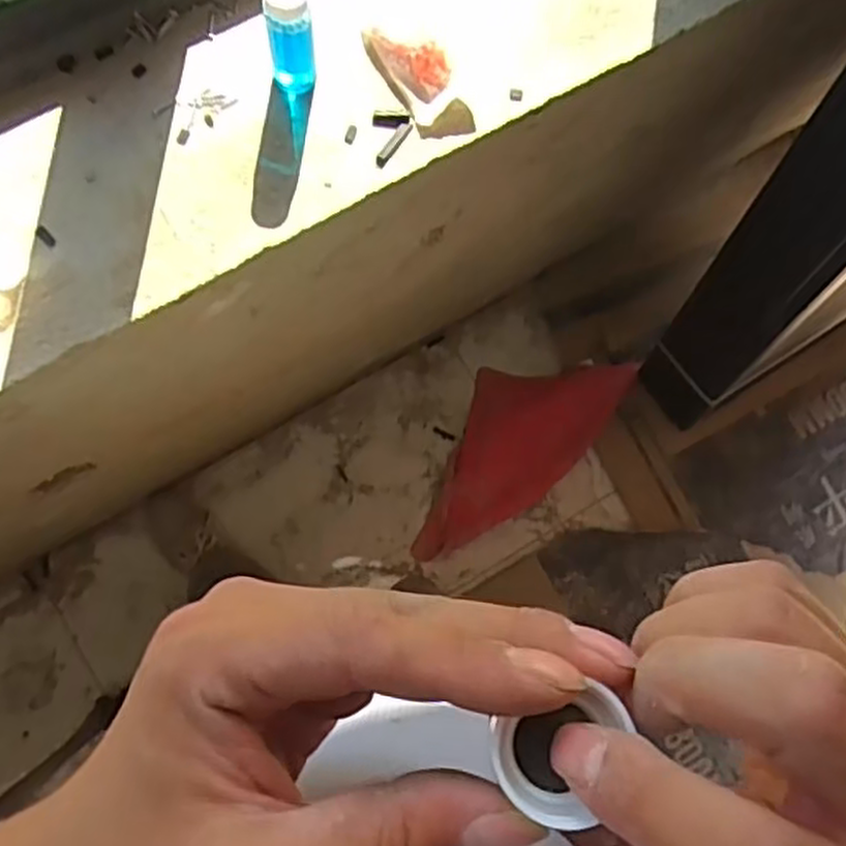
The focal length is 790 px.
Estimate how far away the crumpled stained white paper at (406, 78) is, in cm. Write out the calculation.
Opposite edges: (367, 28), (429, 106)
Actual size: about 8.1 cm
Size in the image = sqrt((429 - 367)^2 + (106 - 28)^2) = 100 px
Distance = focal length * actual size / size in the image = 790 * 8.1 / 100 = 64.0 cm
